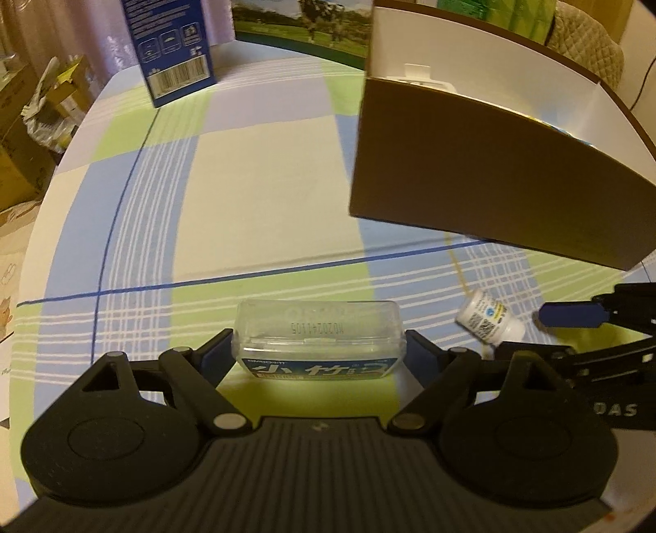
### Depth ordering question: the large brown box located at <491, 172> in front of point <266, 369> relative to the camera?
No.

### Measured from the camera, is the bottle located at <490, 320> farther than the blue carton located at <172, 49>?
No.

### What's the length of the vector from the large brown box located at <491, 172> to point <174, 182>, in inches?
Approx. 10.4 in.

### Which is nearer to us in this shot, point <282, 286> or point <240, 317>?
Point <240, 317>.

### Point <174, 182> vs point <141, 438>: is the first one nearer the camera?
No.

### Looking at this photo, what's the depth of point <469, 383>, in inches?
Approx. 3.0 in.

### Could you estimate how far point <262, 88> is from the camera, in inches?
Approx. 13.3 in.

